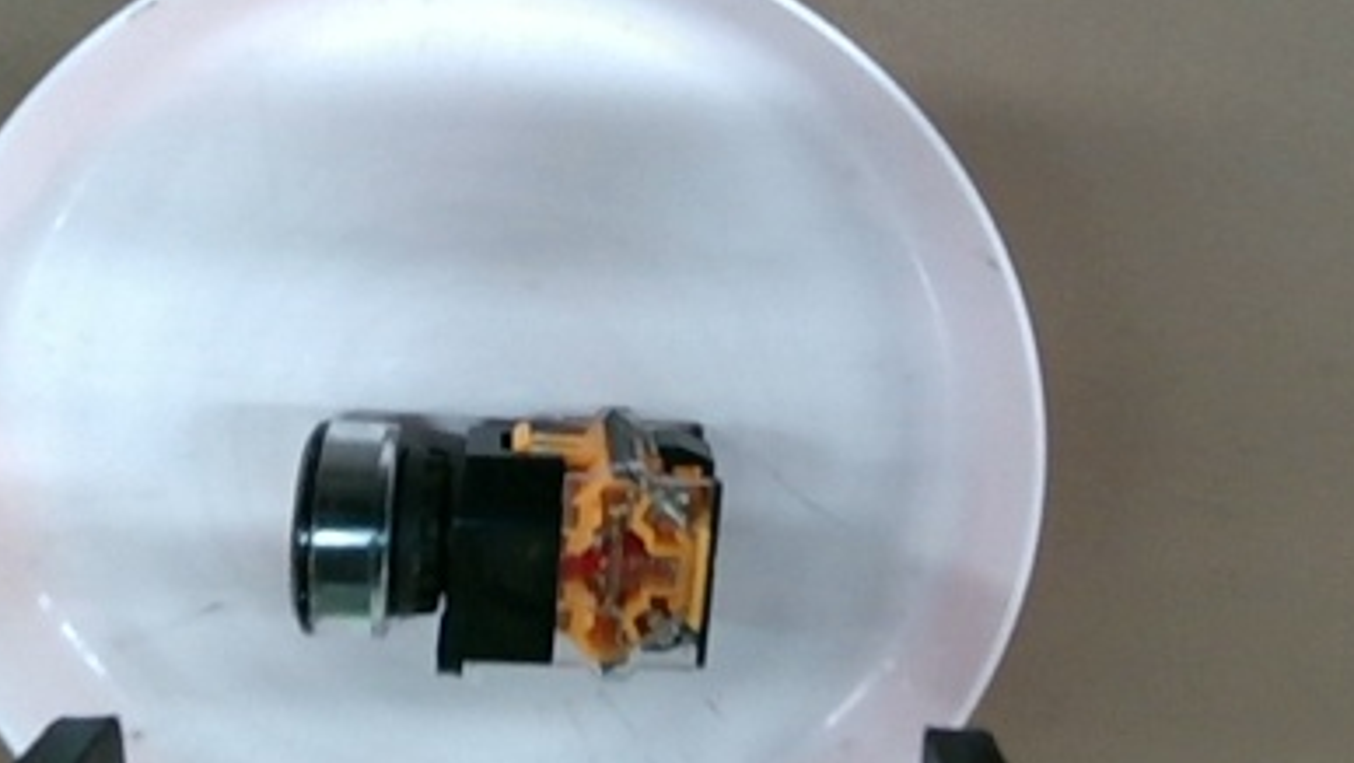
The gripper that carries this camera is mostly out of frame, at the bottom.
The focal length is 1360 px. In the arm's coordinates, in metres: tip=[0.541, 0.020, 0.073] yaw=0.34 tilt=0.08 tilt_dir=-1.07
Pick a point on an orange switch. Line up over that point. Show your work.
Orange switch: pixel (512, 544)
Spot straight below the gripper: (547, 602)
Offset right in the image ~ -0.005 m
Offset up in the image ~ 0.009 m
Image right, in the arm's axes = (cos(yaw), sin(yaw)) = (cos(0.34), sin(0.34)) = (0.943, 0.333)
Image up, in the arm's axes = (-sin(yaw), cos(yaw)) = (-0.333, 0.943)
Move = offset right * image right + offset up * image up = -0.005 * (0.943, 0.333) + 0.009 * (-0.333, 0.943) = (-0.008, 0.007) m
Goal = tip + move = (0.541, 0.020) + (-0.008, 0.007) = (0.533, 0.027) m
Distance to move = sqrt((-0.008)**2 + 0.007**2) = 0.011 m
Lined up before moving (within 0.02 m)? 0.011 < 0.02, so yes
